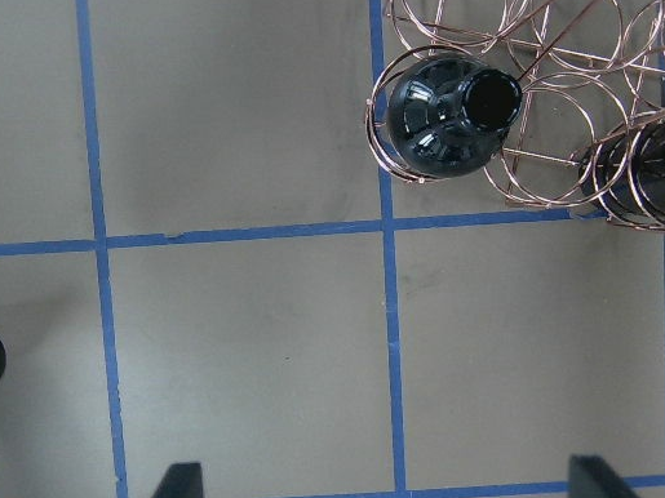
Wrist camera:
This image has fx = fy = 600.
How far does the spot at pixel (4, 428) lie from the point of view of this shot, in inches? 20.9 in
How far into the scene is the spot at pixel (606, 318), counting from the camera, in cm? 51.6 cm
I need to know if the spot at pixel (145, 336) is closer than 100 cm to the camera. yes
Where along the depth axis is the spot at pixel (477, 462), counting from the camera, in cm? 52.7 cm
